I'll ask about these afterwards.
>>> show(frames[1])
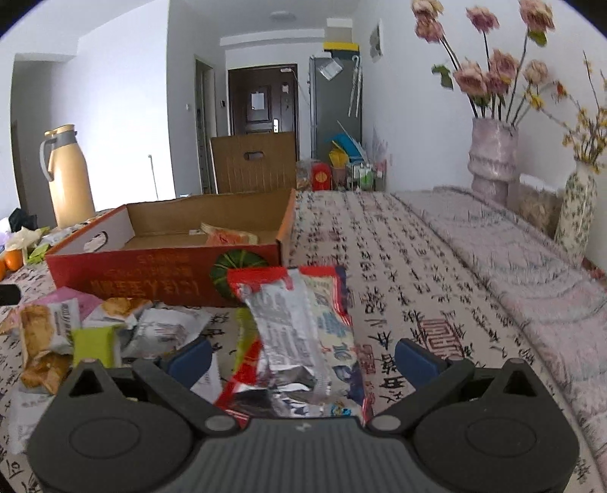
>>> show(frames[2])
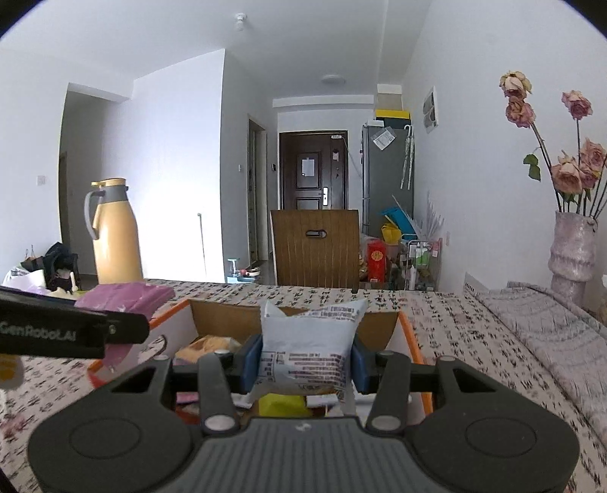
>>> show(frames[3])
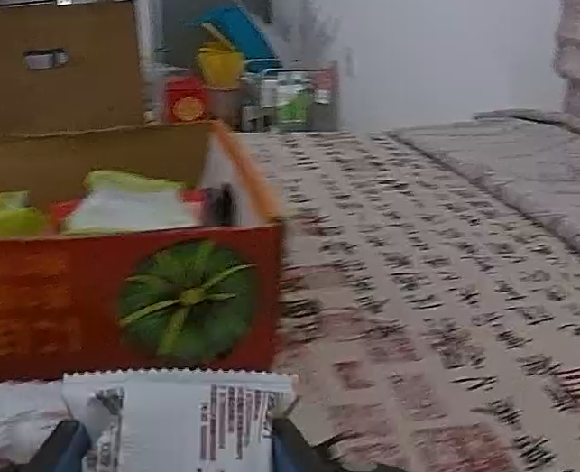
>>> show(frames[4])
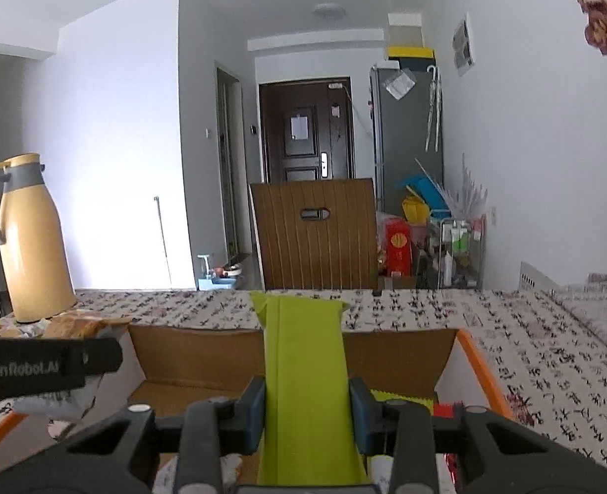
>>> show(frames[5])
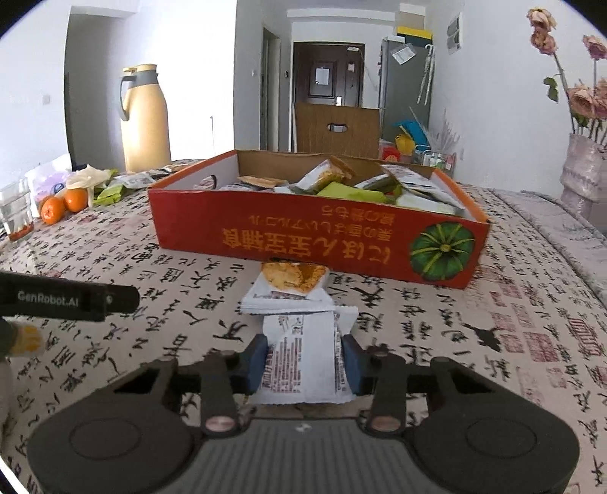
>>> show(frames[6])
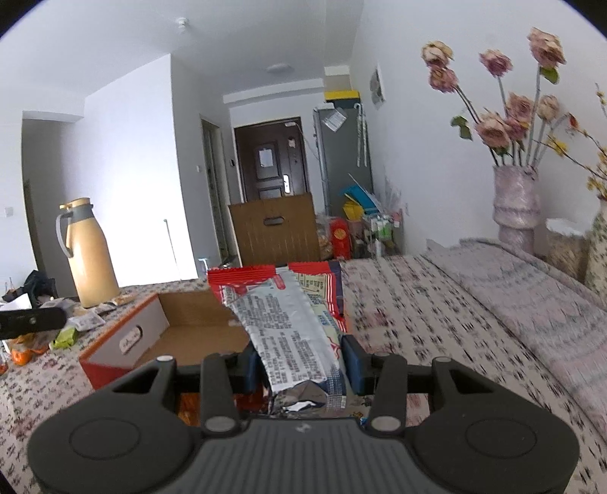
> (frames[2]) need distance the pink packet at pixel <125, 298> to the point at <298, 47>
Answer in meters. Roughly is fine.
3.3 m.
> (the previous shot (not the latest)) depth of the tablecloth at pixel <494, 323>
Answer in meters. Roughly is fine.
0.2 m.
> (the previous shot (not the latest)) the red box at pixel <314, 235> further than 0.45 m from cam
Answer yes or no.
No.
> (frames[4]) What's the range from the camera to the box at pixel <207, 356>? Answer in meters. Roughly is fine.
0.3 m.
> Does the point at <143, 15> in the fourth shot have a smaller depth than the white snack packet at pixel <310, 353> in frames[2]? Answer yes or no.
No.
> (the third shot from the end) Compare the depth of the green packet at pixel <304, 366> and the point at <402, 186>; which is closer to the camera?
The green packet at pixel <304, 366>.
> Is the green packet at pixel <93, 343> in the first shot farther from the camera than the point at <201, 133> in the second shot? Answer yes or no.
No.
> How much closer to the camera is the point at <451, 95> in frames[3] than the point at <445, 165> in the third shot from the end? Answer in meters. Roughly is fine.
1.3 m.
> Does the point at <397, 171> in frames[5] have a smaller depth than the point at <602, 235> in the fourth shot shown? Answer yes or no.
Yes.
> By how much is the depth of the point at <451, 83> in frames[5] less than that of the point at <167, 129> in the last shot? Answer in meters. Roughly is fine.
0.7 m.
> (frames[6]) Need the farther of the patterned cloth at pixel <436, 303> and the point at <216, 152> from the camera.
The point at <216, 152>.
